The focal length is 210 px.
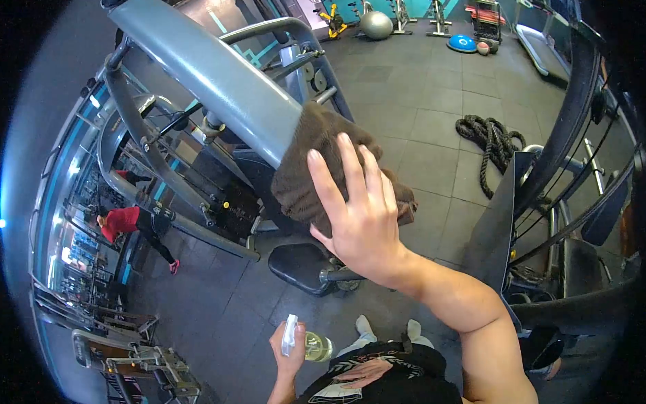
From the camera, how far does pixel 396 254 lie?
0.23 m

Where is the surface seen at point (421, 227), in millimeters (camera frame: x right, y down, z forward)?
(727, 187, 1431)

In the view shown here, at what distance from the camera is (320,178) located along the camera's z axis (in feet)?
0.68

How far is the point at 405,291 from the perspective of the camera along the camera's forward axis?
0.747 ft

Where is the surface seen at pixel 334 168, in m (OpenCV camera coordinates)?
(0.012, -0.035, 0.219)

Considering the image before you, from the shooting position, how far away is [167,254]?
2126 millimetres

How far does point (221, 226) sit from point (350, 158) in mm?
1640

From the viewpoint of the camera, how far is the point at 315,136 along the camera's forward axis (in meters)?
0.22

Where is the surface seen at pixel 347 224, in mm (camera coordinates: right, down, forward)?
(25, 23, 214)

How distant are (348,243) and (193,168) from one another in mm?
1589

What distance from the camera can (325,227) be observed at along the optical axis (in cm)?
23.6

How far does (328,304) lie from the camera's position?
1366 millimetres

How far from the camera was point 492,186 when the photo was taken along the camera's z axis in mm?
1232

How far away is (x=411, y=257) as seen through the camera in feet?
0.79
